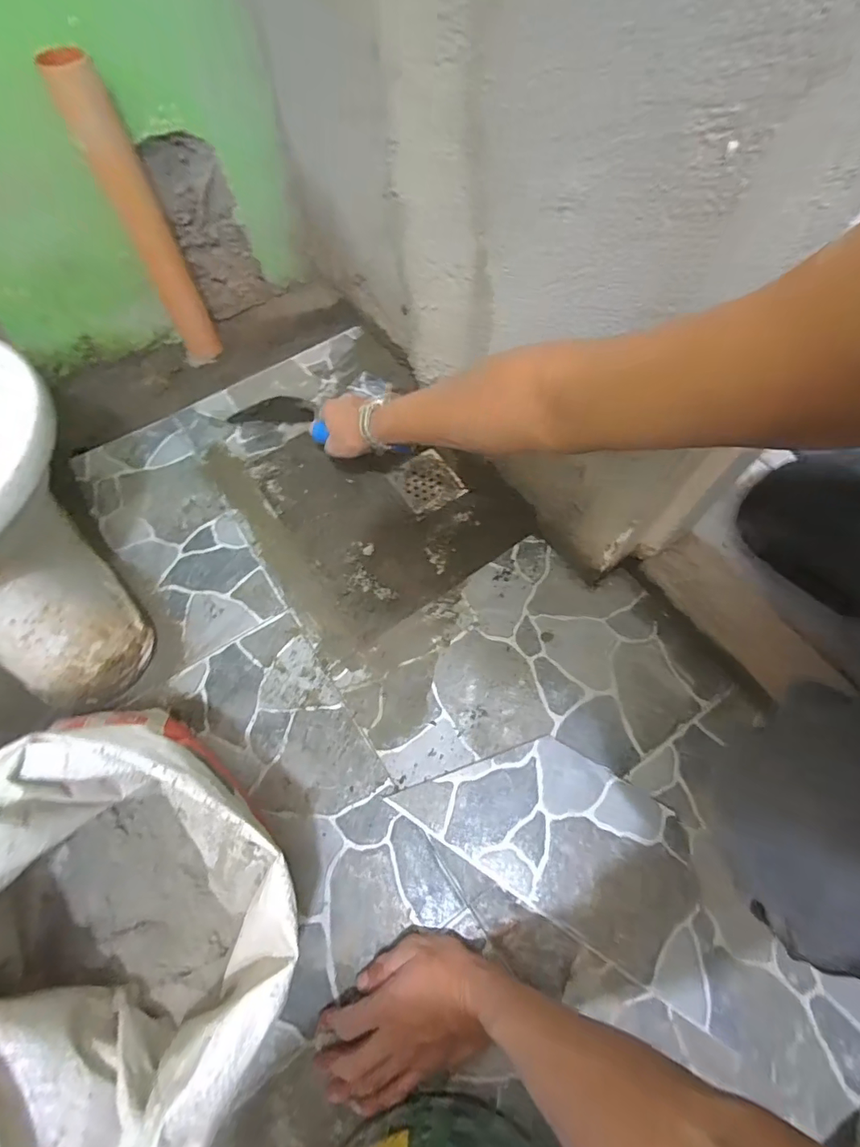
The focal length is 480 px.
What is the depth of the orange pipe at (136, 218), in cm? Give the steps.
Endpoints: (54, 48), (217, 355)
Physical size ~ 47.2 cm
Size in pixels = sqrt((217 - 54)**2 + (355 - 48)**2) = 348 px
Depth = focal length * physical size / size in pixels = 480 * 47.2 / 348 = 65.1 cm
